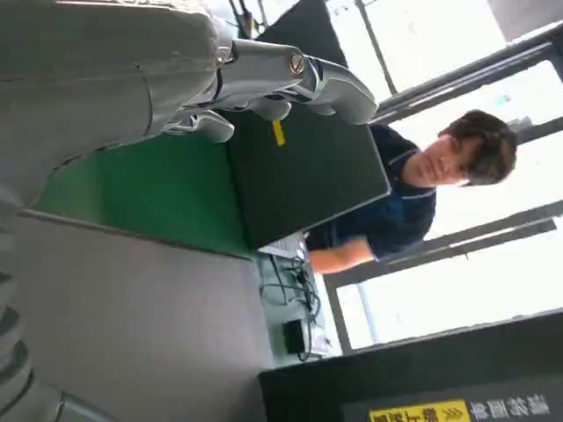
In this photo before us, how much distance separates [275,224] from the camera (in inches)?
23.57

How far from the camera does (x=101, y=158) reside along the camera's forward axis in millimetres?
373

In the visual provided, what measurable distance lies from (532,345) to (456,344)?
0.066 meters

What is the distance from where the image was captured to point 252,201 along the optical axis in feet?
2.067

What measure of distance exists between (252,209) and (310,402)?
0.309 m

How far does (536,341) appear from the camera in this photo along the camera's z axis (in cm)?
34.7

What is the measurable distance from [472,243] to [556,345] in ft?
8.146

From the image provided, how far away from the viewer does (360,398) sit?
0.404 meters

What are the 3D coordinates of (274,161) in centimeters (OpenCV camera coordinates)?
(-1.1, -8.0, 61.3)

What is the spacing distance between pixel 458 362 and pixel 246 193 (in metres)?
0.399

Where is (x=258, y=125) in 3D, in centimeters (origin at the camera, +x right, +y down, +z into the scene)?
(-4.0, -14.6, 64.3)

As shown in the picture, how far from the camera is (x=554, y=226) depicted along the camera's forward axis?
7.832 feet

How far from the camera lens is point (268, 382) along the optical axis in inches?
18.05

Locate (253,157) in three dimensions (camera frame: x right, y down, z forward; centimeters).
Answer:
(-4.7, -9.0, 63.9)

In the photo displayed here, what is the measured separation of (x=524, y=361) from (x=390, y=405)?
0.446ft

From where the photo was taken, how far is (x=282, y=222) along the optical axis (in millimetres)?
591

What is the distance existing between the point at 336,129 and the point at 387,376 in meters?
0.335

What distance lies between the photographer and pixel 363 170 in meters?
0.516
